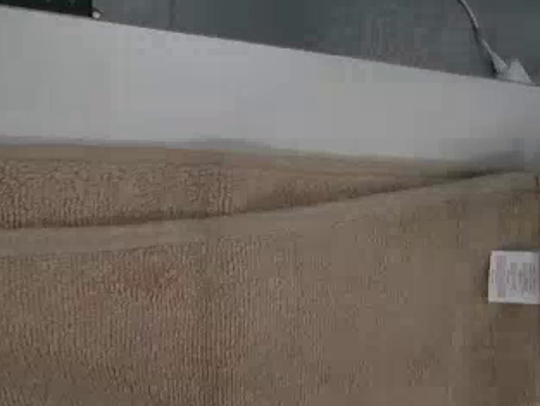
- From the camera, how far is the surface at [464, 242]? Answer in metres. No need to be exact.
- 0.36 meters
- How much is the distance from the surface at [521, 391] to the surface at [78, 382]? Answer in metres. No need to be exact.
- 0.24 meters
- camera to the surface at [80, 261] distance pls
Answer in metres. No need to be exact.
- 0.24 meters
